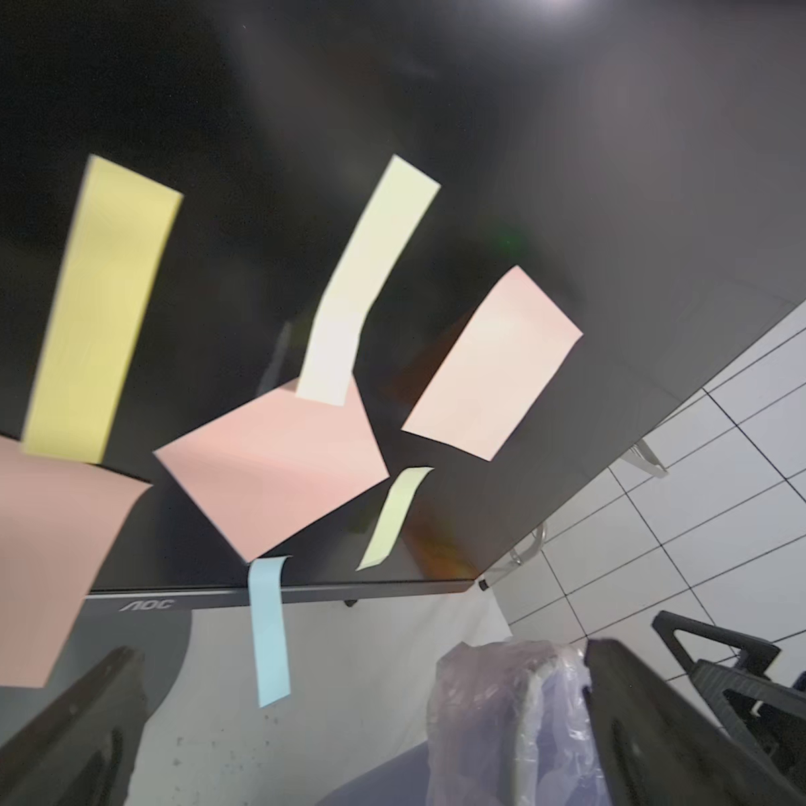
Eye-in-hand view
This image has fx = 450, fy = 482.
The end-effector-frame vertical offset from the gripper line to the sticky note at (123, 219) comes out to 7.6 cm up.
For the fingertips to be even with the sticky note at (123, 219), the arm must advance 5.4 cm.
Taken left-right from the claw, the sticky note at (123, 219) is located 5.2 cm left.
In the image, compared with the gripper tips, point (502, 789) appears lower.
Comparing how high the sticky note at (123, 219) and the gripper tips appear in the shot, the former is higher.
